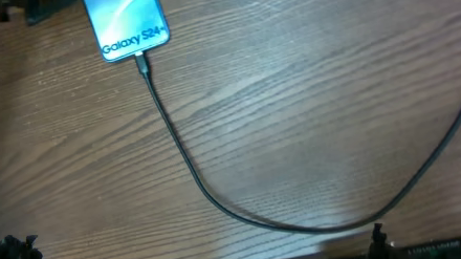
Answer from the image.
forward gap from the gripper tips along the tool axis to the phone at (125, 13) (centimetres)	31.2
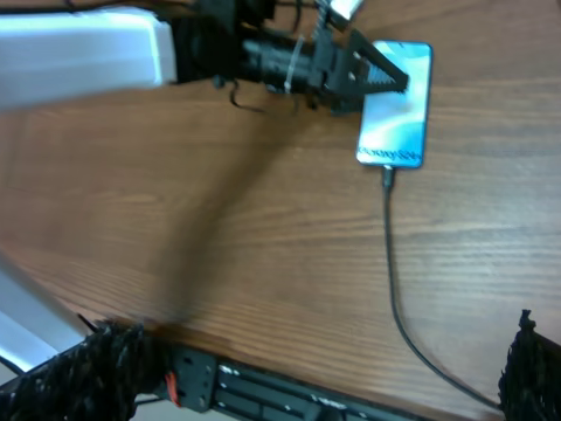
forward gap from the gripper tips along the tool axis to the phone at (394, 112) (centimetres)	39.3
